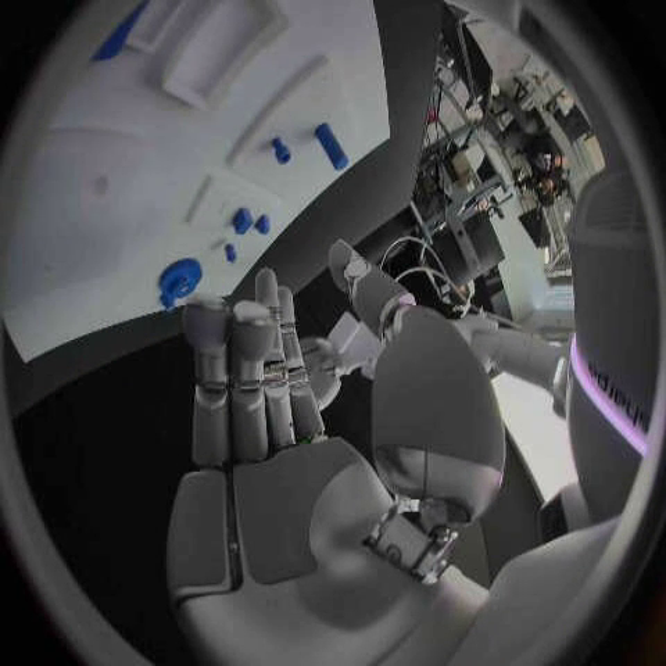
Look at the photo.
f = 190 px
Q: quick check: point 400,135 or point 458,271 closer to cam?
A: Should be point 400,135.
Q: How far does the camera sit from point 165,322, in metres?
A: I'd estimate 0.276 metres.
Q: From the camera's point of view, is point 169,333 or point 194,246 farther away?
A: Point 169,333 is farther.
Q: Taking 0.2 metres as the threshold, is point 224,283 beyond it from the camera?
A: yep
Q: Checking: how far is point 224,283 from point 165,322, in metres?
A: It's about 0.134 metres.
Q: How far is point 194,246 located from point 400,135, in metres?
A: About 0.319 metres apart.
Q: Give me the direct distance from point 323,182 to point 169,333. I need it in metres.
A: Just about 0.401 metres.
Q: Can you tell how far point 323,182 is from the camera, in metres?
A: It's roughly 0.244 metres from the lens.
